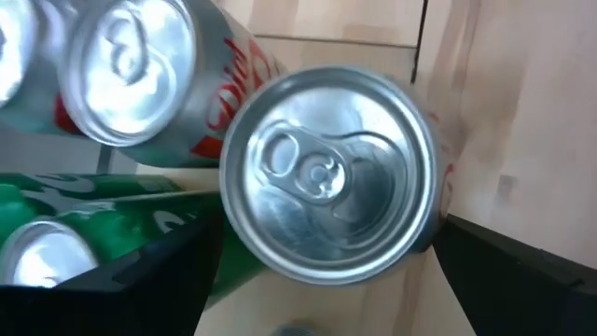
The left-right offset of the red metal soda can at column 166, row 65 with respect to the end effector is 5.1 cm to the left.
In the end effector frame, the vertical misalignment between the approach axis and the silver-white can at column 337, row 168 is 3.1 cm up.
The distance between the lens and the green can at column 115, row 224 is 10.9 cm.
